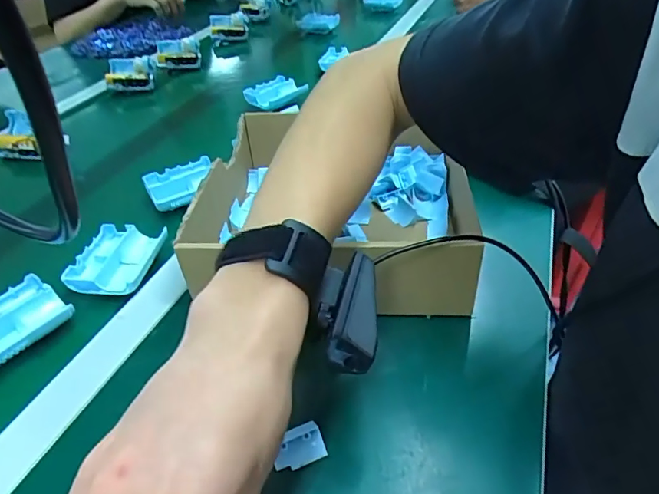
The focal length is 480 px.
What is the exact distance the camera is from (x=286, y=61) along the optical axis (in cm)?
105.6

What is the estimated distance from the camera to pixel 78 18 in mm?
1152

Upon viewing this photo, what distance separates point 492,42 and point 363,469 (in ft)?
0.85

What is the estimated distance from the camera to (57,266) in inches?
24.04

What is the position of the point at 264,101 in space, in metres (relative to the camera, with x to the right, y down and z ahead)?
(-0.096, -0.213, 0.700)

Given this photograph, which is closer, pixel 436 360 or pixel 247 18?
pixel 436 360

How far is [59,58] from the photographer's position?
3.438ft

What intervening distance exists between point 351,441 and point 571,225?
32.3 centimetres

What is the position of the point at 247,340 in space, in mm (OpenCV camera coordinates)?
(-37, 42, 215)

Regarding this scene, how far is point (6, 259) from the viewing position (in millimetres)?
579

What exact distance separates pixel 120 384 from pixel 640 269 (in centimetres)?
33.9

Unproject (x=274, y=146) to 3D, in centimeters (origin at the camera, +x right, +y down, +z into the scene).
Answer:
(-6.6, -12.0, 56.7)

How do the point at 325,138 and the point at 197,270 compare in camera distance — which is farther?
the point at 197,270

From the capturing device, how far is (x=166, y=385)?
20.0cm

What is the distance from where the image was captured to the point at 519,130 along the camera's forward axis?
270 mm

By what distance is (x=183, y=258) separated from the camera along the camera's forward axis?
14.19 inches

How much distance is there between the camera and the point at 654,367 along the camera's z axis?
212mm

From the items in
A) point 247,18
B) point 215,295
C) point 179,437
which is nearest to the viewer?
point 179,437

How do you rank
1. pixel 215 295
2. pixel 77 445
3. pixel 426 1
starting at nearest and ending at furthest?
pixel 215 295
pixel 77 445
pixel 426 1

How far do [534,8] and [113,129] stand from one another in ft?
2.57

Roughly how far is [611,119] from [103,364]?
14.62 inches

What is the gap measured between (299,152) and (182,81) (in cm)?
70.4

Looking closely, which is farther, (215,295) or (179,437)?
(215,295)
